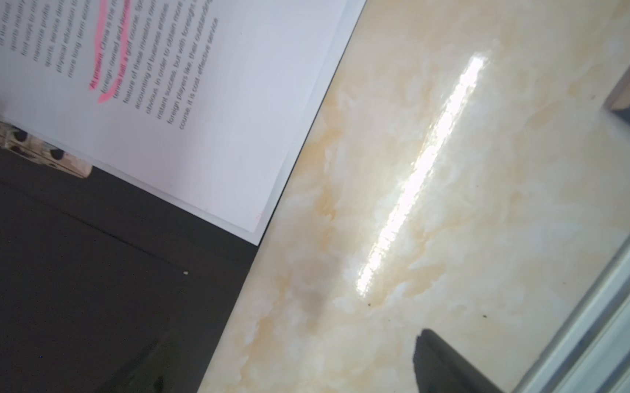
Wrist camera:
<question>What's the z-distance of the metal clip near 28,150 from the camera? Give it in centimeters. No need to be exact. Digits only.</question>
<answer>13</answer>
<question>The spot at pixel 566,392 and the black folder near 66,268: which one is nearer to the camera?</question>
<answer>black folder near 66,268</answer>
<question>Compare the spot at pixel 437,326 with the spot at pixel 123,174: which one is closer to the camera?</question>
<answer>spot at pixel 123,174</answer>
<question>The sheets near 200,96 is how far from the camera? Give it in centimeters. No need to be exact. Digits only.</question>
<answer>13</answer>
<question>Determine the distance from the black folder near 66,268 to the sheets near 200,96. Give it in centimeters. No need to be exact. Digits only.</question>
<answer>13</answer>
